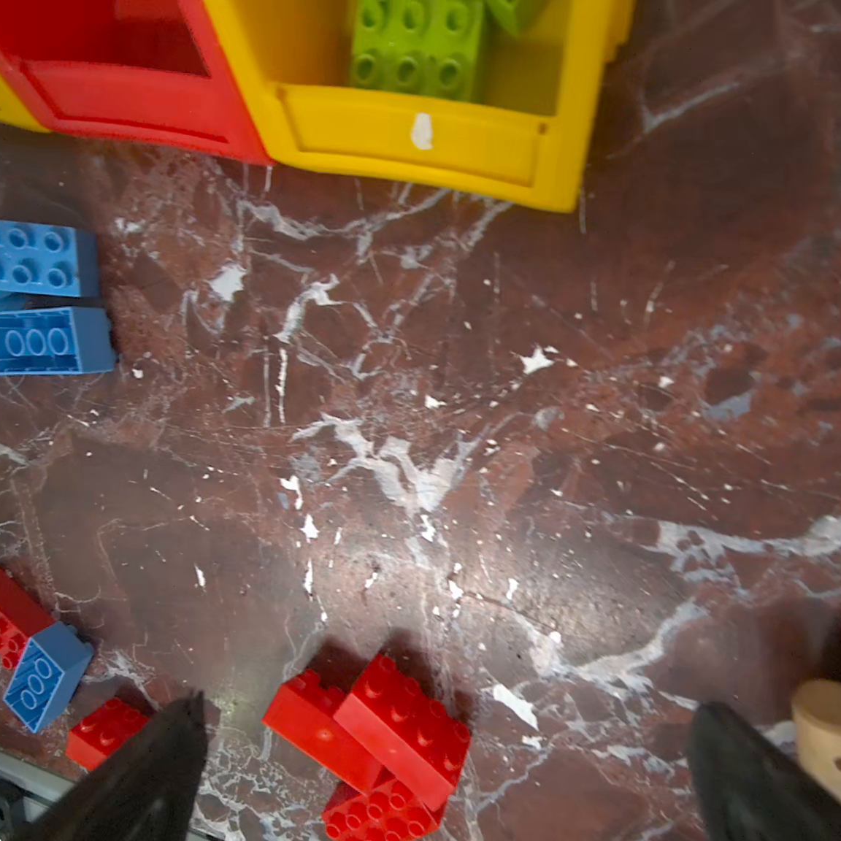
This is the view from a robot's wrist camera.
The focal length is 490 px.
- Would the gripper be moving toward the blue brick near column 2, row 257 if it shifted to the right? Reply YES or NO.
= NO
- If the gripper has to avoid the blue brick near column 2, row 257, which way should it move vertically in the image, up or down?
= down
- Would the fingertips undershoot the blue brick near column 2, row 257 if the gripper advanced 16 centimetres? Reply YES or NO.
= YES
